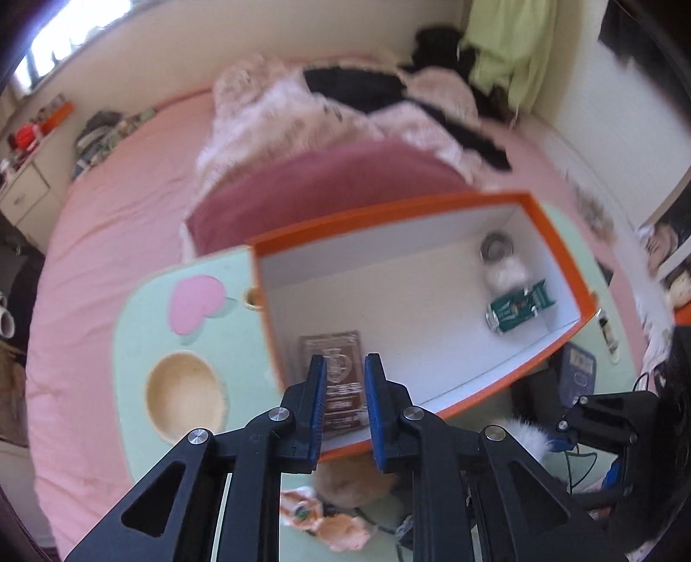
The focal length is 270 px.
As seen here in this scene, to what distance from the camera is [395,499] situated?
5.83 inches

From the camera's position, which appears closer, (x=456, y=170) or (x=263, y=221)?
(x=263, y=221)

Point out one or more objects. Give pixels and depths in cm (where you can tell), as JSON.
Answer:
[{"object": "pink bed", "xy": [108, 207]}, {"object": "round beige dish", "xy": [186, 396], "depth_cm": 17.8}]

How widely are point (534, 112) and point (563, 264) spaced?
91.6cm

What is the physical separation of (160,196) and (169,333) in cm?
53.6

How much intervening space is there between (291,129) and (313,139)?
0.132 feet

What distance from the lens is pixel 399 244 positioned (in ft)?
0.66

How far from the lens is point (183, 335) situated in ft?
0.63

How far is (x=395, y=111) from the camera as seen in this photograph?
1.579 feet

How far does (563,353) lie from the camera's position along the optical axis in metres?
0.16

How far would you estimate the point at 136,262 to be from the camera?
442 millimetres

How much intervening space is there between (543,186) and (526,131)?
0.33 metres

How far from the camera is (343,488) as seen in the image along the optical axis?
0.431ft

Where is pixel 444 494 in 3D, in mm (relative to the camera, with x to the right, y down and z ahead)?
(22, 44, 43)

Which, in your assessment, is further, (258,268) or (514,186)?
(514,186)

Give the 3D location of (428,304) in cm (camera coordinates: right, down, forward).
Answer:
(6.5, 0.9, 20.2)

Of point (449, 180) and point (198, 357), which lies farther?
point (449, 180)

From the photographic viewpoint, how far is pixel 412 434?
67 mm
